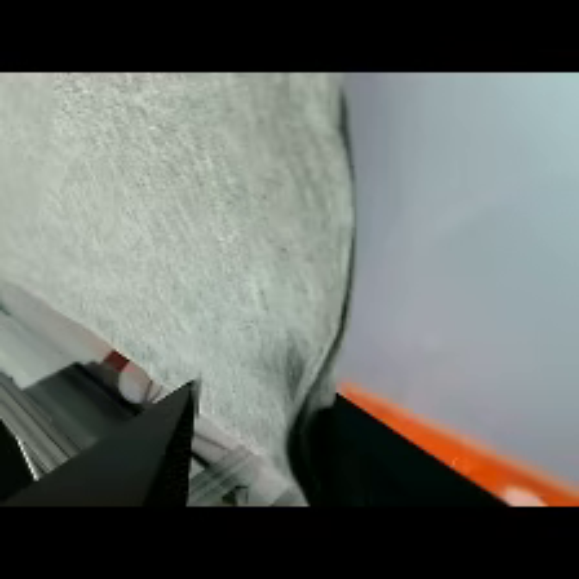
Tell me the distance between the spot at x=399, y=448 and the spot at x=401, y=443. Report lengths in millimeters. Digits only.
4
From where this photo was taken, how far away is the spot at x=161, y=471? Report lengths in millimeters. Digits only.
152
What depth would a depth sensor at the camera report for the spot at x=135, y=453? Report lengths in millimeters. Digits only.
140
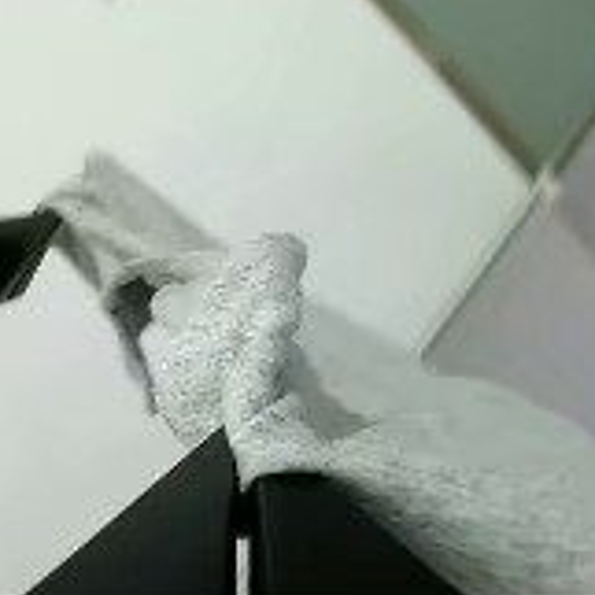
Tell me the distance between the spot at x=345, y=574 and the spot at x=164, y=489. Report lengths in millimeters. Digits only.
40
From where this photo was taken, how far away is the spot at x=134, y=522? Report lengths in millimeters. Digits only.
138
What depth would a depth sensor at the camera report for the spot at x=345, y=574? Report lengths in millimeters. Digits only.
131
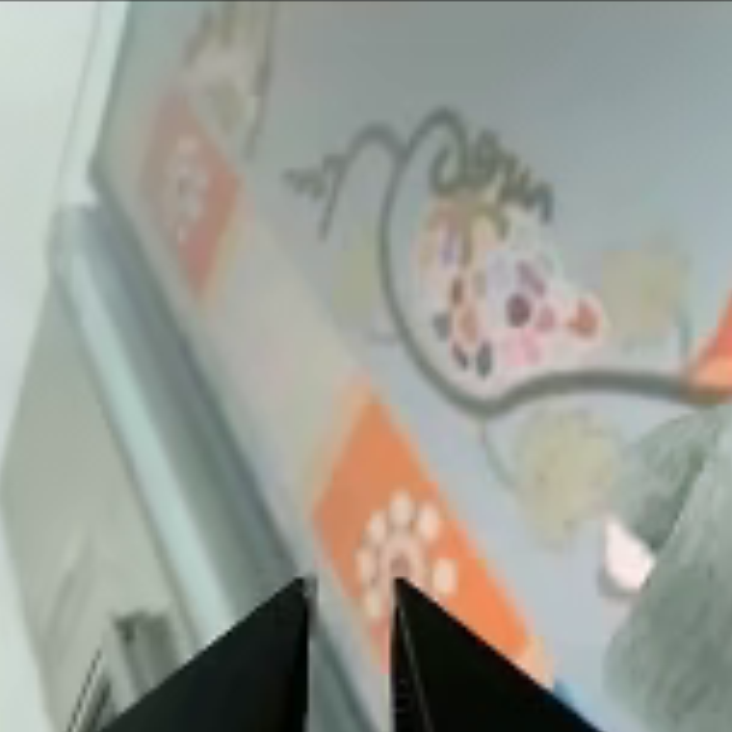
Tell me the distance between the spot at x=416, y=705 and the spot at x=204, y=686. Report lengths in millimeters. Digits only.
41
From where this photo was taken, how far away is the spot at x=257, y=676? Report lengths in millimeters. Digits only.
150
What depth would a depth sensor at the camera report for the spot at x=363, y=705? Report lengths in millimeters. Digits only.
449
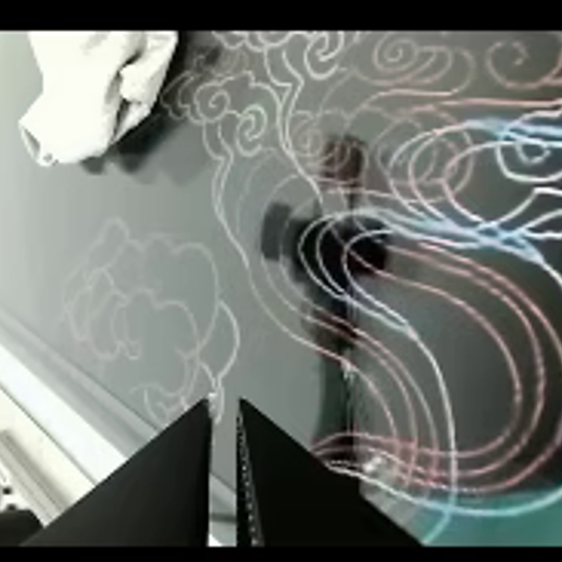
Tell me the distance between the spot at x=308, y=191 and the spot at x=345, y=333. Report lengths in millimeters. Digits only.
98
From where this photo was taken, how far away is the spot at x=115, y=90? Report lengths in millimeters. Digits only.
607
What depth would a depth sensor at the camera report for the spot at x=247, y=105? Report lengths in millimeters. Digits only.
518
